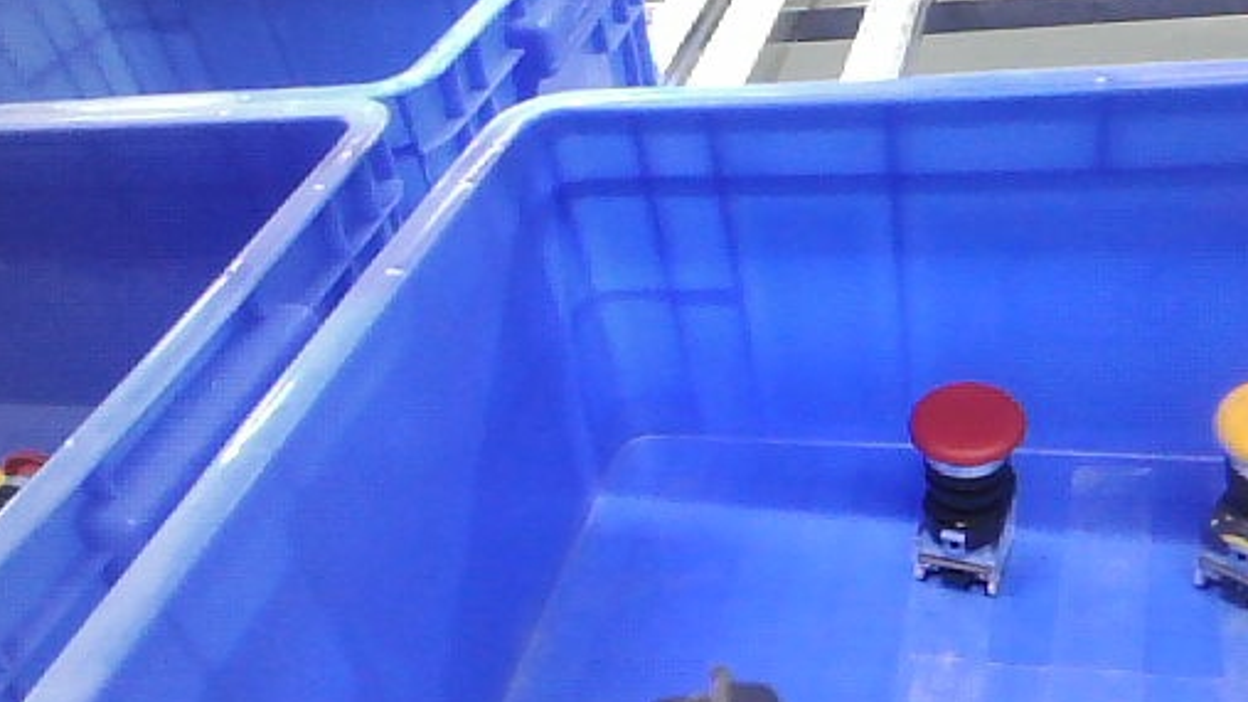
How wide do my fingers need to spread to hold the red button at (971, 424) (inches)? I'd put it at 1.5 in.
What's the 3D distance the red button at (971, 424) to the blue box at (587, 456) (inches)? 6.8 in or so.
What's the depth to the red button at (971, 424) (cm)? It's 40.8 cm away.
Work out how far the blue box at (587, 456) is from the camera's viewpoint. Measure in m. Approximately 0.512 m.
